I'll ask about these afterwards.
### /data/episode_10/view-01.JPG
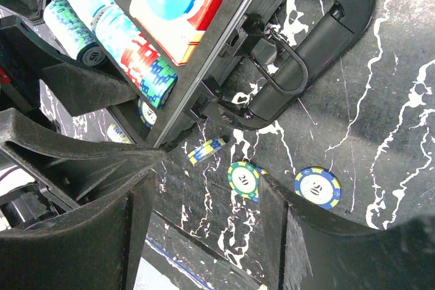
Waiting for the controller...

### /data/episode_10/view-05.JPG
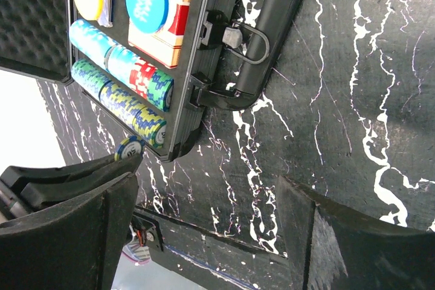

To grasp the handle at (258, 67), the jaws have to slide right.
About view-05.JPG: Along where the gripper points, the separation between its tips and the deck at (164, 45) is 5.9 inches.
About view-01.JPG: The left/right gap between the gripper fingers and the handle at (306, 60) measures 2.7 inches right.
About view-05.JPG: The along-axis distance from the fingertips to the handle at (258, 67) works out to 5.0 inches.
